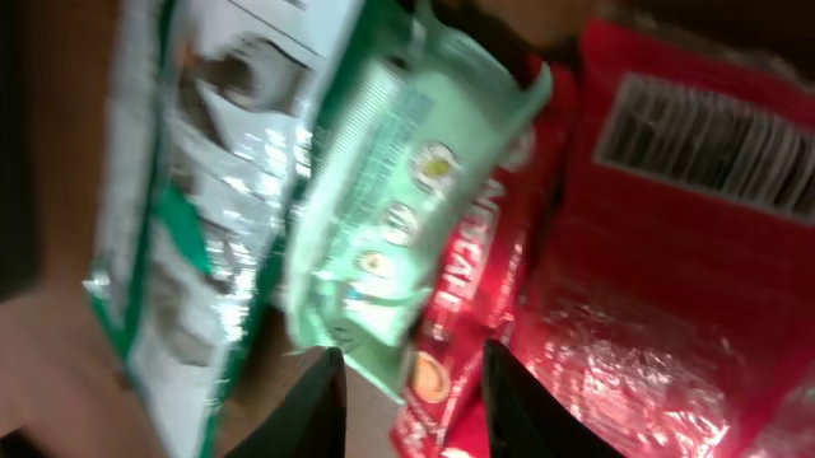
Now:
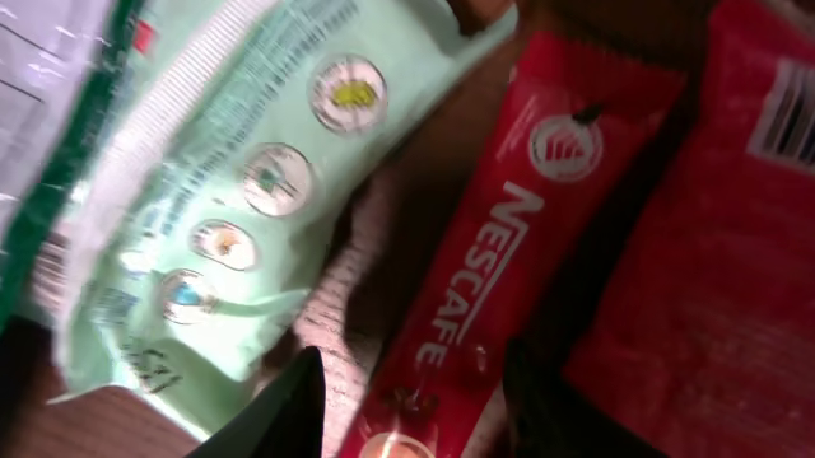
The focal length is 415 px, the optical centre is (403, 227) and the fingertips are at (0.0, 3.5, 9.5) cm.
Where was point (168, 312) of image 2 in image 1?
[344, 304]
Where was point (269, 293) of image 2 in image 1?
[403, 292]
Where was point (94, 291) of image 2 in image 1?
[305, 295]
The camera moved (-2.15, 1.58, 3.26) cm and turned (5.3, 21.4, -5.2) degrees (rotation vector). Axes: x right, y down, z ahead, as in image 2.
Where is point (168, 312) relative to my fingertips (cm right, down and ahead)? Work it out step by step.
Match in image 1: (344, 304)
Lens distortion: small
Corrected for the turn = (344, 304) rotated by (-5.3, -21.4, 5.2) degrees = (154, 345)
Shift in y = 345 - 312 = 33 px
Pixels from centre = 345 - 227 = 118 px
Depth = (focal length * move down - pixels from centre * move ahead) / shift = (415 * 1.58 - 118 * 3.26) / 33 = (655.7 - 384.68) / 33 = 271.02 / 33 = 8.2 cm
Right of the camera = (x - centre x) * depth / focal length = (168 - 403) * 8.2 / 415 = -4.6 cm
Down from the camera = (y - centre y) * depth / focal length = (312 - 227) * 8.2 / 415 = 1.7 cm
From the fingertips = (right, down, depth) - fingertips = (-4.6, 1.7, 8.2) - (0.0, 3.5, 9.5) = (-4.6, -1.8, -1.3) cm
Would the fingertips close on that exact spot? no
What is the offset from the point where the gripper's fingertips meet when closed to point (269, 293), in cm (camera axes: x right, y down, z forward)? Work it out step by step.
Match in image 1: (403, 292)
Lens distortion: small
Corrected for the turn = (403, 292) rotated by (-5.3, -21.4, 5.2) degrees = (230, 331)
Shift in x = 230 - 269 = -39 px
Pixels from centre = 230 - 403 = -173 px
Depth = (focal length * move right - pixels from centre * move ahead) / shift = (415 * (-2.15) - (-173) * 3.26) / (-39) = (-892.25 - (-563.98)) / (-39) = -328.27 / (-39) = 8.4 cm
Right of the camera = (x - centre x) * depth / focal length = (269 - 403) * 8.4 / 415 = -2.7 cm
Down from the camera = (y - centre y) * depth / focal length = (293 - 227) * 8.4 / 415 = 1.3 cm
From the fingertips = (right, down, depth) - fingertips = (-2.7, 1.3, 8.4) - (0.0, 3.5, 9.5) = (-2.7, -2.2, -1.1) cm
Would the fingertips close on that exact spot? no
